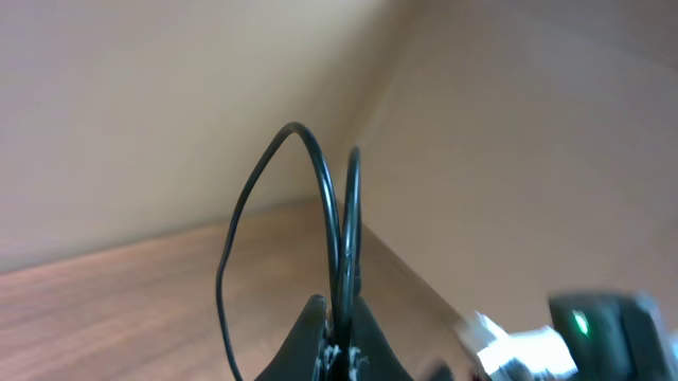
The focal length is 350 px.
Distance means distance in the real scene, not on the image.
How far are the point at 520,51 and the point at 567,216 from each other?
1.169 ft

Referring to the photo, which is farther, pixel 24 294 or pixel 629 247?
pixel 629 247

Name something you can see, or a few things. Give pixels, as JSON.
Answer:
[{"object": "cables", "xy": [341, 279]}]

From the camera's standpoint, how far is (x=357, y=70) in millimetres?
813

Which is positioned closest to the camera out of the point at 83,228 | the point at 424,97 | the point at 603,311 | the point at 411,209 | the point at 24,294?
the point at 603,311

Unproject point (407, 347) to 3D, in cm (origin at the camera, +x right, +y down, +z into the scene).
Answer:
(14.3, 33.2, 72.4)

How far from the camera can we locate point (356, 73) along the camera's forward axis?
32.11 inches

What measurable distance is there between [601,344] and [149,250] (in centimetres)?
68.2

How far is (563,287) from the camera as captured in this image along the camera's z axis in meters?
0.725

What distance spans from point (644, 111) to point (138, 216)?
93.0 cm

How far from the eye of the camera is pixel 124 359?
1.596 feet

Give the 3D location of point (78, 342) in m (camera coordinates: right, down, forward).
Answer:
(-0.369, 0.214, 0.479)

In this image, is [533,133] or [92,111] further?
[533,133]

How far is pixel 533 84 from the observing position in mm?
704

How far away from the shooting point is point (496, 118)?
0.762 m

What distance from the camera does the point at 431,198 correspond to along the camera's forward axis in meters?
0.894

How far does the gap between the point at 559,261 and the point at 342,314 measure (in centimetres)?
80.3

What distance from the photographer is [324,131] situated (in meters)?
0.872
